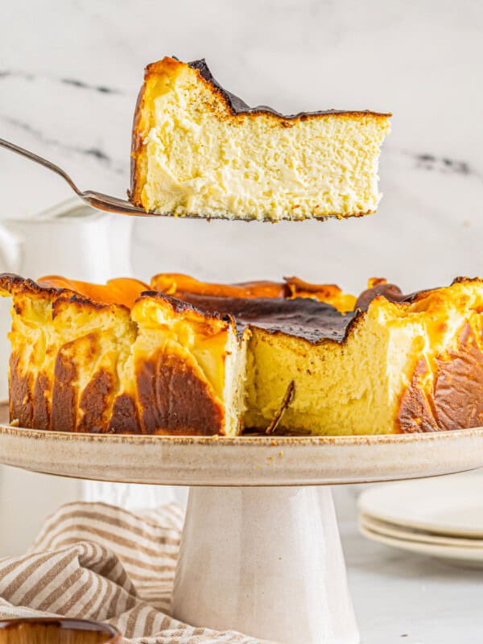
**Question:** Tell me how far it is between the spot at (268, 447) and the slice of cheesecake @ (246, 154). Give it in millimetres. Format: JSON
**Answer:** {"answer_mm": 152}

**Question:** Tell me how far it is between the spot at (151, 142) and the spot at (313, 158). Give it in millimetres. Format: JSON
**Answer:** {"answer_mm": 72}

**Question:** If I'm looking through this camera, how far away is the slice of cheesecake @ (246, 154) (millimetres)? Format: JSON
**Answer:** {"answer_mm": 570}

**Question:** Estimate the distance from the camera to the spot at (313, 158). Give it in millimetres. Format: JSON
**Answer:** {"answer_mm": 581}

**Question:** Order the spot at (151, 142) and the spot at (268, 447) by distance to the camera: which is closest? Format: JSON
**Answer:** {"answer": "spot at (268, 447)"}

